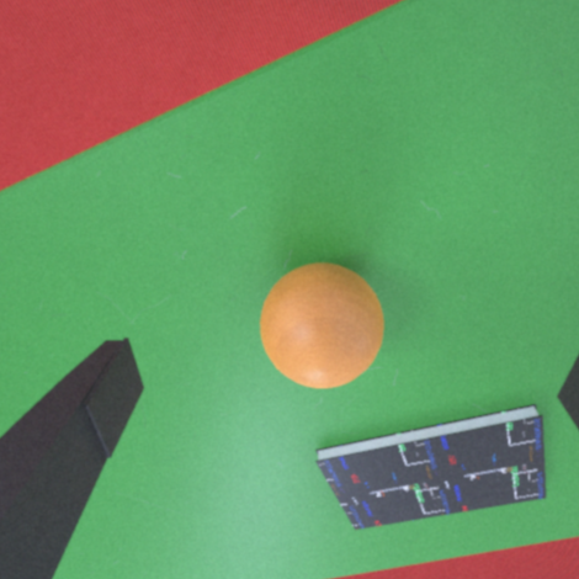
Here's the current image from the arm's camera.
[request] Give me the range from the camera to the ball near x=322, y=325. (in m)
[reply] 0.177m
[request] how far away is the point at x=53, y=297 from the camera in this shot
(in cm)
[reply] 25.0cm
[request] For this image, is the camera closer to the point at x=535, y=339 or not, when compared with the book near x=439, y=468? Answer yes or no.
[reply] yes
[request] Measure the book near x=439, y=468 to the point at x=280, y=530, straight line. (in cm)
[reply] 19.1cm
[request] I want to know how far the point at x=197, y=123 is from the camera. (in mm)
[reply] 185mm
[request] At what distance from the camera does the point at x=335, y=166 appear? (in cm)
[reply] 19.3cm
